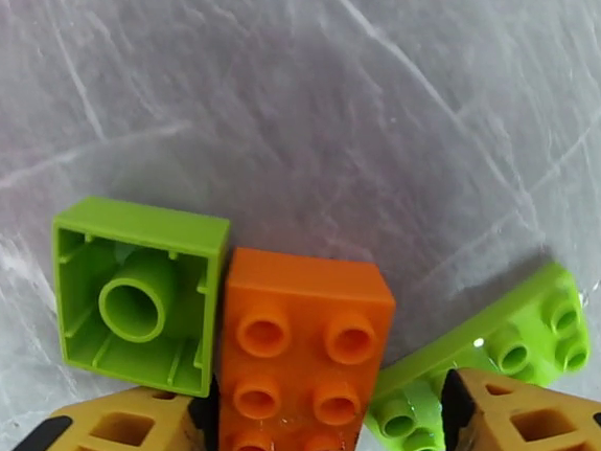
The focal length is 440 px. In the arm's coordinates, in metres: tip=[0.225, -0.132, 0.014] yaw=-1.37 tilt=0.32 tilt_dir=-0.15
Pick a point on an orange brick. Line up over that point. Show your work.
Orange brick: pixel (306, 321)
Spot straight below the gripper: (343, 388)
Gap right in the picture ≈ -0.008 m
Gap up in the picture ≈ 0.024 m
Picture right, in the arm's axes = (cos(yaw), sin(yaw)) = (cos(-1.37), sin(-1.37)) = (0.199, -0.980)
Picture up, in the arm's axes = (-sin(yaw), cos(yaw)) = (0.980, 0.199)
Move = gap right × picture right + gap up × picture up = -0.008 × (0.199, -0.980) + 0.024 × (0.980, 0.199) = (0.022, 0.013) m
Target = tip + move = (0.225, -0.132) + (0.022, 0.013) = (0.247, -0.119) m
Distance to move = √(0.022² + 0.013²) = 0.026 m
Lined up to begin with (within 0.02 m)? 0.026 ≥ 0.02, so no
